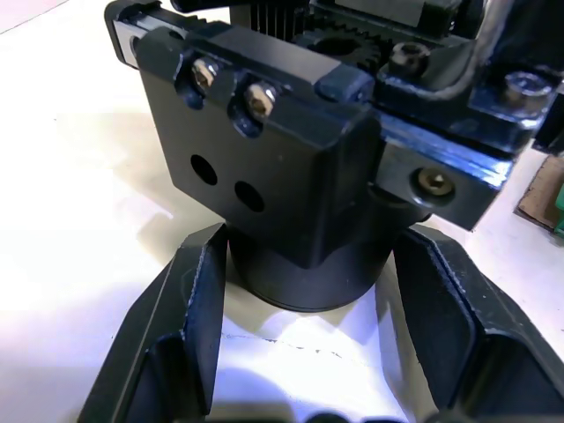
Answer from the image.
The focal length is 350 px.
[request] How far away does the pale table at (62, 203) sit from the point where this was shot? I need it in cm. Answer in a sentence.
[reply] The estimated depth of the pale table at (62, 203) from the camera is 11.4 centimeters.
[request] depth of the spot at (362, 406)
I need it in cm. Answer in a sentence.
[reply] From where the picture was taken, the spot at (362, 406) is about 7.8 centimeters away.
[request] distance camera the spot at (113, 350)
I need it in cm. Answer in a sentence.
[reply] In this image, the depth of the spot at (113, 350) is roughly 5.7 centimeters.
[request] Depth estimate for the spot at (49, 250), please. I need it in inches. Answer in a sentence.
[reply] Measured from the camera, the spot at (49, 250) is 4.0 inches away.
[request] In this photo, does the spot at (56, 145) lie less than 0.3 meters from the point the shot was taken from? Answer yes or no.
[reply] Yes.
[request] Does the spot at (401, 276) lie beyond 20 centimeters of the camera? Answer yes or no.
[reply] No.
